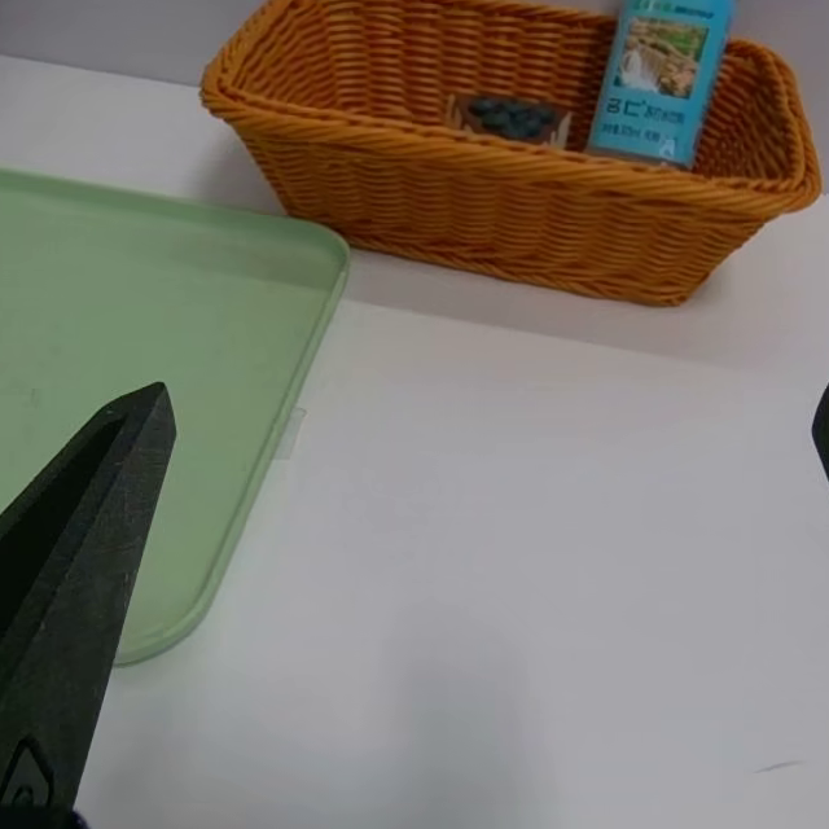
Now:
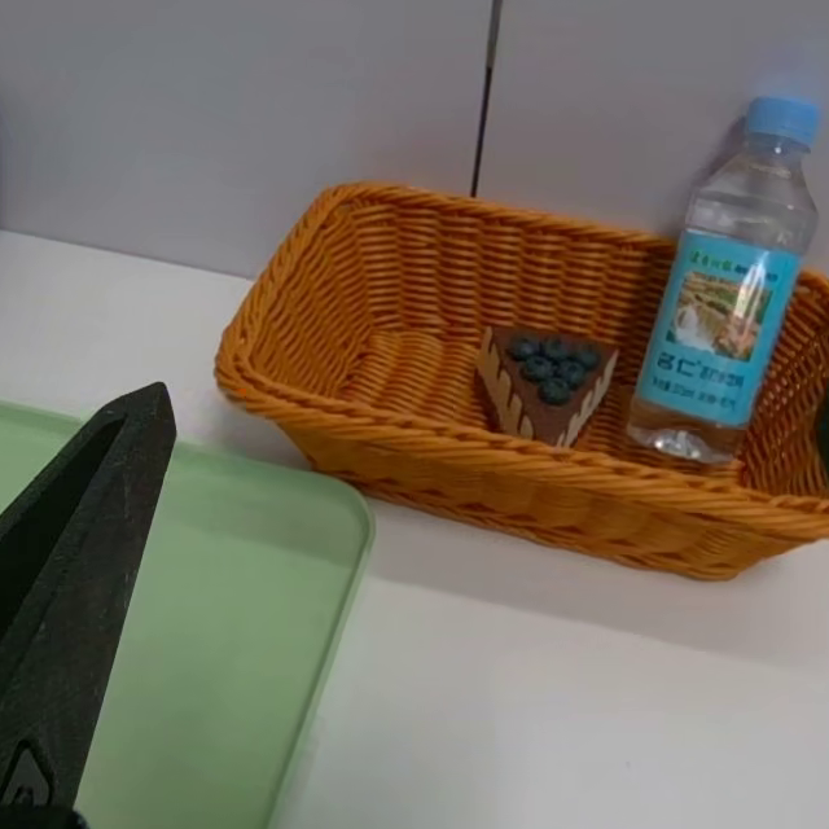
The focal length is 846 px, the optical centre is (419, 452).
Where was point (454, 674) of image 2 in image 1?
[426, 369]
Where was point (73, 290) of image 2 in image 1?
[53, 98]
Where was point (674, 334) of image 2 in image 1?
[620, 79]
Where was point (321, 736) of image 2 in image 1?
[306, 410]
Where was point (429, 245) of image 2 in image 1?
[393, 34]
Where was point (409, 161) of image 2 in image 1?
out of view
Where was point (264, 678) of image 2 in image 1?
[252, 368]
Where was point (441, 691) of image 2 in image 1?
[414, 380]
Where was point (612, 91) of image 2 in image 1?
out of view
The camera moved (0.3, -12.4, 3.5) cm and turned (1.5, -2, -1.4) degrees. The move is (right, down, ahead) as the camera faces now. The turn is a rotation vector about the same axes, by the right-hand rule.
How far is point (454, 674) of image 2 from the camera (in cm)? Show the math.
Match in image 1: (426, 369)
Lens distortion: small
Corrected for the turn = (426, 369) rotated by (-1.5, 2, 1.4) degrees = (457, 392)
Shift in y = 392 - 674 = -282 px
Pixels from centre = 392 - 452 = -60 px
Depth = (focal length × move down - pixels from centre × move ahead) / shift = (846 × (-12.4) - (-60) × 3.5) / (-282) = (-10490.4 - (-210)) / (-282) = -10280.4 / (-282) = 36.5 cm
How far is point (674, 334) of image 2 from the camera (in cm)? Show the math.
Match in image 1: (620, 79)
Lens distortion: small
Corrected for the turn = (620, 79) rotated by (-1.5, 2, 1.4) degrees = (658, 107)
Shift in y = 107 - 334 = -227 px
Pixels from centre = 107 - 452 = -345 px
Depth = (focal length × move down - pixels from centre × move ahead) / shift = (846 × (-12.4) - (-345) × 3.5) / (-227) = (-10490.4 - (-1207.5)) / (-227) = -9282.9 / (-227) = 40.9 cm
